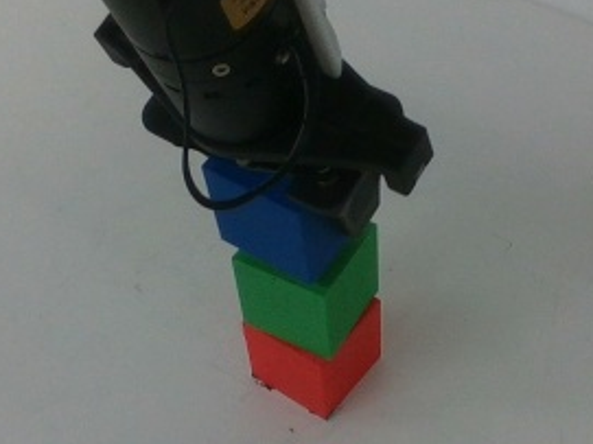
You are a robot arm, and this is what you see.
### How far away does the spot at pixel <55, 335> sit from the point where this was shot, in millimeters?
557

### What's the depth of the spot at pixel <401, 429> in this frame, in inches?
19.8

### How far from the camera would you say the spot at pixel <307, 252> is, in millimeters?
416

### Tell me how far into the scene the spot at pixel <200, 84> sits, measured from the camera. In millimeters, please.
320

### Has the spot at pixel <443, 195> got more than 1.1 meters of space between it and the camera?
no

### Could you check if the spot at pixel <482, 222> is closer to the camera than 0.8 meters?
yes

